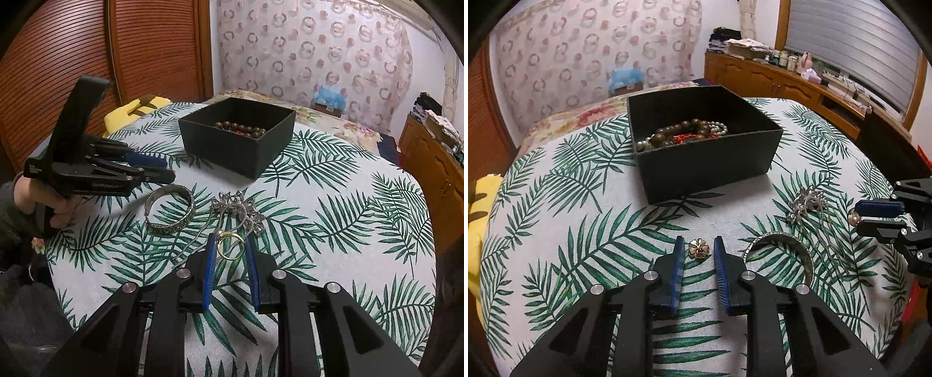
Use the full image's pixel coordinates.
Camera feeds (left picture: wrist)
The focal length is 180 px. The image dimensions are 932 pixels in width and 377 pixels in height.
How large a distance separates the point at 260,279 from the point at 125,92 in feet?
3.480

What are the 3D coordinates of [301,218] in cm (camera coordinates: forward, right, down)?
(17.6, 7.3, 2.4)

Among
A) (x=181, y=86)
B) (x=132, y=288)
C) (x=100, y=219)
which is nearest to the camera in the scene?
(x=132, y=288)

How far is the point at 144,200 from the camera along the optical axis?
203 millimetres

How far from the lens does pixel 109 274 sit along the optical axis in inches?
5.26

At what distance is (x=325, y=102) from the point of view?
1.536m

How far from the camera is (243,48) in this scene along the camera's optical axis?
1599mm

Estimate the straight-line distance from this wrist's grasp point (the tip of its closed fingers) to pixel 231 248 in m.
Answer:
0.030

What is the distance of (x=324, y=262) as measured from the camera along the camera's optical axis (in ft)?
0.462

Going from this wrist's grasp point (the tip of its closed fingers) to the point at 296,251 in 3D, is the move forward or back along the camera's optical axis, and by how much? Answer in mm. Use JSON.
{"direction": "forward", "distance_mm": 22}

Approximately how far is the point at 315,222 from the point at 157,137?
310mm

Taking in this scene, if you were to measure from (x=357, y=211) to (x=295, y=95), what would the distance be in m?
2.063

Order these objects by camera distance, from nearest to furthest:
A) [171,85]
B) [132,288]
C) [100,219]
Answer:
[132,288]
[100,219]
[171,85]

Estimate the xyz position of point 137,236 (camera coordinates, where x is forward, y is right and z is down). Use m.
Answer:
(0.166, -0.099, 0.043)

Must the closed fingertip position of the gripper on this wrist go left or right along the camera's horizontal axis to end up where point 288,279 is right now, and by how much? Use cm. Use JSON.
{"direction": "right", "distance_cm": 2.5}

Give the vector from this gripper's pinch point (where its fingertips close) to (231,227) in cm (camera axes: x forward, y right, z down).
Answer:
(4.4, -0.1, -0.6)

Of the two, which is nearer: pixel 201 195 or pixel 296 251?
pixel 296 251

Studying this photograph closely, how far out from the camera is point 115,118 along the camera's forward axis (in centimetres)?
54.9

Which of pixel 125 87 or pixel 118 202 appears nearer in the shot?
pixel 118 202

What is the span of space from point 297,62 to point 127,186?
2.141 meters

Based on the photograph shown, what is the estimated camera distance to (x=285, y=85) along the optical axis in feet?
5.657

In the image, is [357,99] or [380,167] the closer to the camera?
[380,167]

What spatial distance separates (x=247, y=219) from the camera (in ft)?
0.546

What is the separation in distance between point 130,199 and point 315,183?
239mm

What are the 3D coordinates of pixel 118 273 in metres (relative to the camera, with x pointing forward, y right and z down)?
(0.136, -0.109, 0.075)

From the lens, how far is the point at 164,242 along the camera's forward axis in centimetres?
16.2
